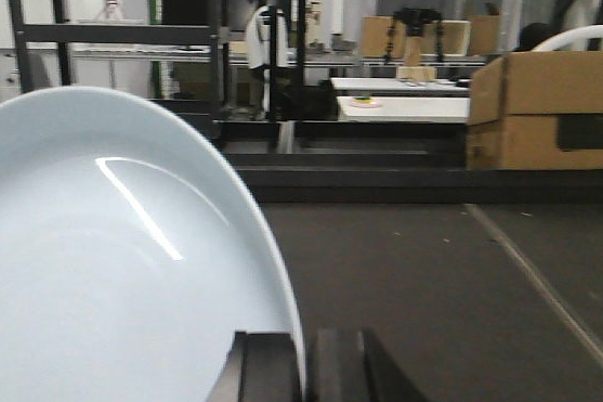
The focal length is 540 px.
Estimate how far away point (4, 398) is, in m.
0.176
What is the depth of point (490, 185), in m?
1.238
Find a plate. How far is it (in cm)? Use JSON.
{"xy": [116, 251], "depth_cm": 17.8}
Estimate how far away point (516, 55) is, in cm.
114.9
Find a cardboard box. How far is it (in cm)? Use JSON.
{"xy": [549, 111], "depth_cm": 119.8}
